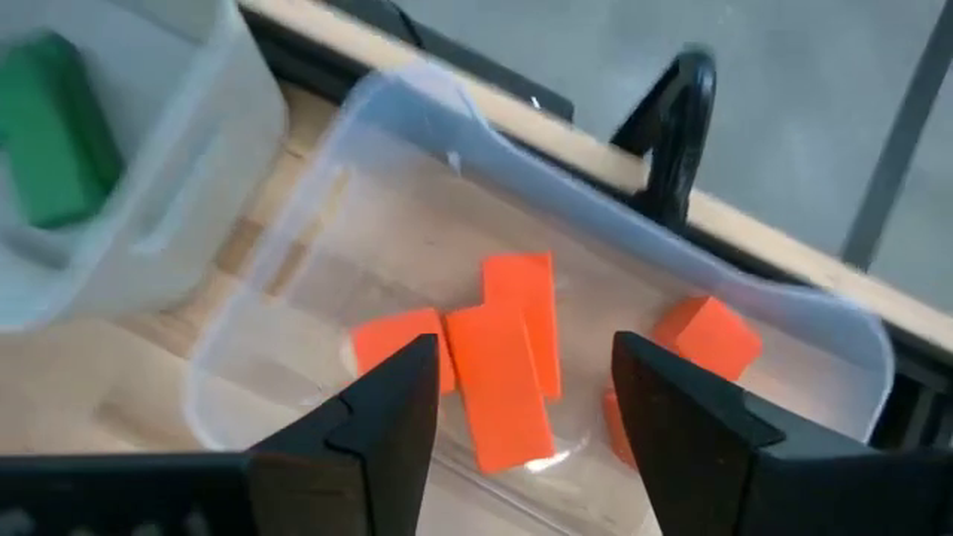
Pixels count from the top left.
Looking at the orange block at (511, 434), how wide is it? Approximately 2.8 cm.
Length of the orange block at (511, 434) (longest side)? Approximately 5.9 cm.
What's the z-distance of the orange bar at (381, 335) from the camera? Approximately 16.4 cm.
